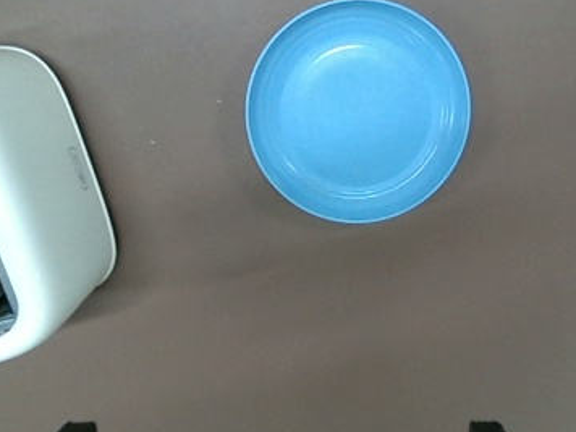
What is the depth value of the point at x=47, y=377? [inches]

25.8 in

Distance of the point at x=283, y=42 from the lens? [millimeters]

538 mm

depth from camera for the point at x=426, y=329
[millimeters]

630 mm

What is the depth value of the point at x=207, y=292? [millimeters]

625 mm

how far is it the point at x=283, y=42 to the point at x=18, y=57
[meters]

0.219 m

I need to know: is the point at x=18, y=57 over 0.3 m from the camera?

yes

